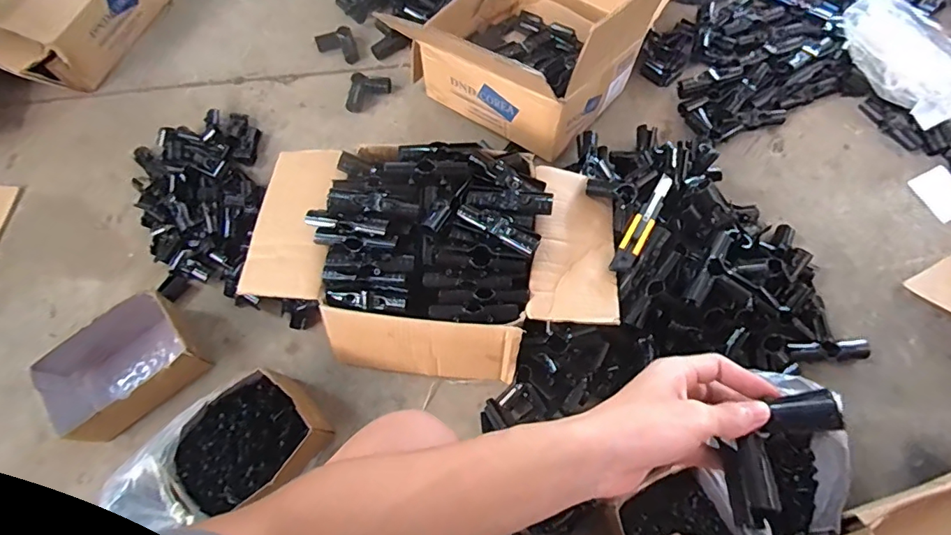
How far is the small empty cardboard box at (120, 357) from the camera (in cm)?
80.4
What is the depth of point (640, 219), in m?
0.794
